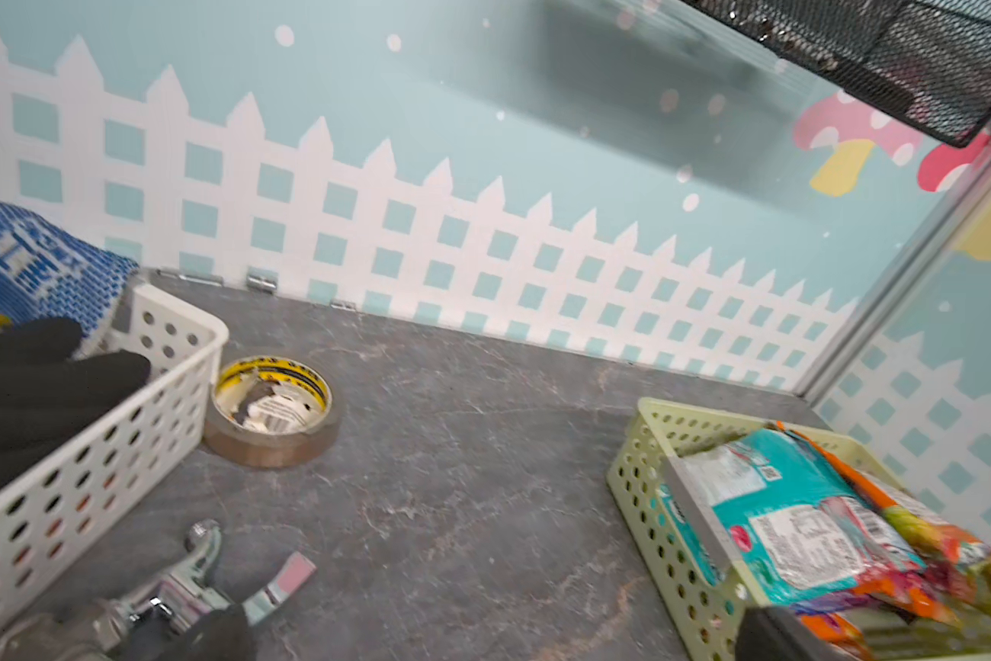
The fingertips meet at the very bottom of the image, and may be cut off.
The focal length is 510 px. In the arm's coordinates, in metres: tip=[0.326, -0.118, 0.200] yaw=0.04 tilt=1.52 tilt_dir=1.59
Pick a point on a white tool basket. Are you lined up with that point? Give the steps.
White tool basket: at (64, 494)
Going straight down, the gripper lands: below the picture
Offset right in the picture ~ -0.153 m
Offset up in the picture ~ 0.108 m
Picture right, in the arm's axes = (cos(yaw), sin(yaw)) = (cos(0.04), sin(0.04)) = (0.999, 0.040)
Picture up, in the arm's axes = (-sin(yaw), cos(yaw)) = (-0.040, 0.999)
Move = offset right * picture right + offset up * picture up = -0.153 * (0.999, 0.040) + 0.108 * (-0.040, 0.999) = (-0.157, 0.102) m
New position = tip + move = (0.326, -0.118) + (-0.157, 0.102) = (0.169, -0.016) m
Distance to move = sqrt((-0.157)**2 + 0.102**2) = 0.187 m
Lined up (within 0.02 m)? 0.187 >= 0.02, so no
